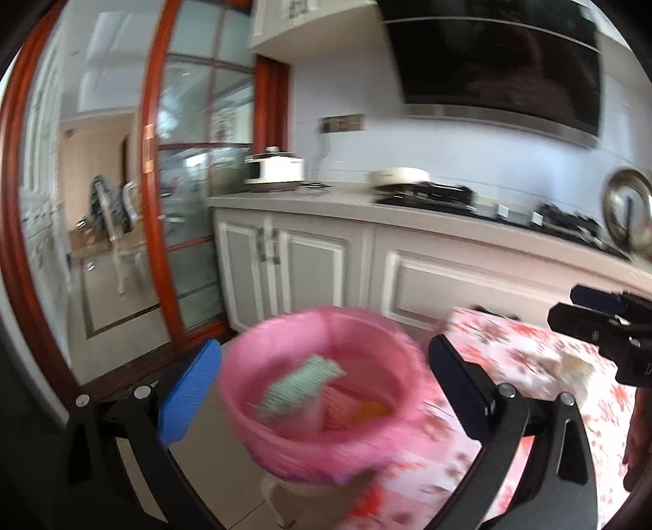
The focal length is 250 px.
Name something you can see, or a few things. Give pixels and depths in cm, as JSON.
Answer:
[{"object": "pink-lined bin", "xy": [326, 412], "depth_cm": 29.7}, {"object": "green wavy cloth", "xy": [304, 381], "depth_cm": 31.4}]

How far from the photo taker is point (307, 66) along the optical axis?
1.138 m

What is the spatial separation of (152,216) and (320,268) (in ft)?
2.590

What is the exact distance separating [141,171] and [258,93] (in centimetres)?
81.4

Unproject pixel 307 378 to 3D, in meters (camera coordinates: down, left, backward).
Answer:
(0.149, 0.024, -0.320)

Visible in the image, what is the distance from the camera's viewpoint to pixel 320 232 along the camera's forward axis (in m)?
0.736

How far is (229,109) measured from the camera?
1120mm

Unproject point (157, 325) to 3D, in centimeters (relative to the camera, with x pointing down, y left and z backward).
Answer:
(38.8, 114.2, -139.9)

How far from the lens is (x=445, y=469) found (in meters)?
0.189

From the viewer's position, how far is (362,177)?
47.14 inches

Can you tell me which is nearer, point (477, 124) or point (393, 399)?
point (393, 399)

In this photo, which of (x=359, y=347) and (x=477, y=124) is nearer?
(x=359, y=347)

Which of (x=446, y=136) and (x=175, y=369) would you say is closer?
(x=175, y=369)

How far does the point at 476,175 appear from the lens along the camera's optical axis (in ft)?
2.884

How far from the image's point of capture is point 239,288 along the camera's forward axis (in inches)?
43.11

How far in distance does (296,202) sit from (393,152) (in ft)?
2.058

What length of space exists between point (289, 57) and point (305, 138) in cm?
54.4

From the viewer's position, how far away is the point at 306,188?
1.243 m
